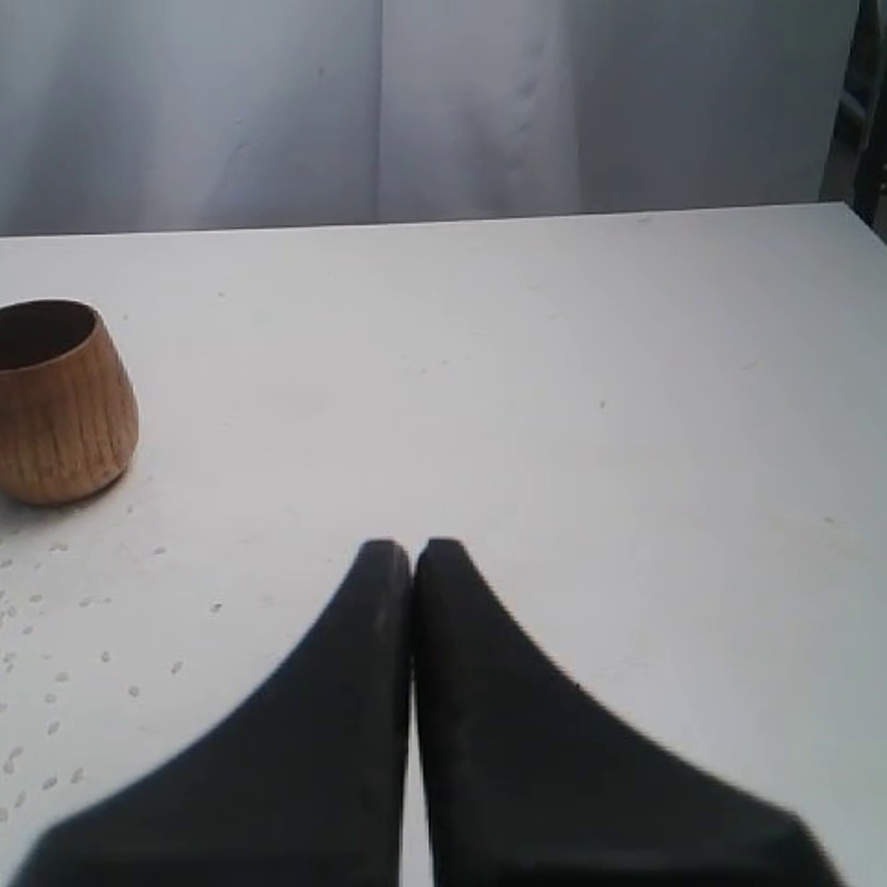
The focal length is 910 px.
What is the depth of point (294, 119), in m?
0.85
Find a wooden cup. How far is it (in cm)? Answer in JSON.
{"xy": [43, 401], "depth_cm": 38.4}
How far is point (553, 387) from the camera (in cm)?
49.0
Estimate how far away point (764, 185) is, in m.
0.91
